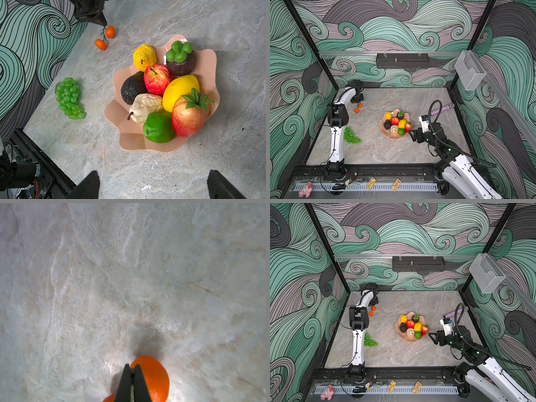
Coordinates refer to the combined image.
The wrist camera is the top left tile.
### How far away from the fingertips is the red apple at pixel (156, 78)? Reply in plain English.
The red apple at pixel (156, 78) sits 207 millimetres from the gripper's fingertips.

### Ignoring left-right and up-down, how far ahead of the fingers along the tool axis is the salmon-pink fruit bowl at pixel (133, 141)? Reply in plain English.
Projected onto the approach axis, the distance from the fingertips to the salmon-pink fruit bowl at pixel (133, 141) comes to 144 millimetres.

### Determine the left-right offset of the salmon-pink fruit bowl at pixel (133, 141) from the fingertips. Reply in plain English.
To line the gripper up with the salmon-pink fruit bowl at pixel (133, 141), it needs to move 35 millimetres left.

